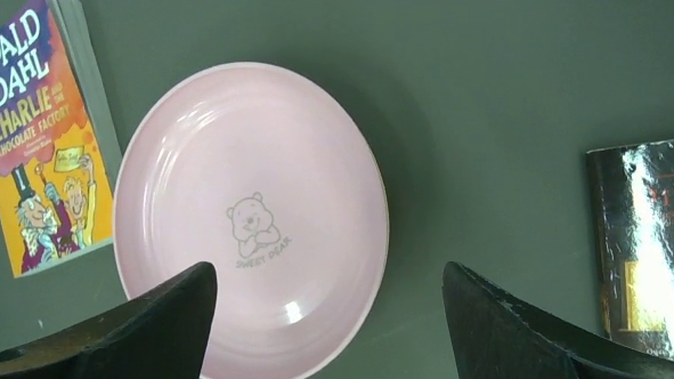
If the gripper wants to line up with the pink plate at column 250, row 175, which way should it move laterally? left
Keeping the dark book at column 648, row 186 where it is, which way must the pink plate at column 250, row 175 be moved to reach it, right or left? right
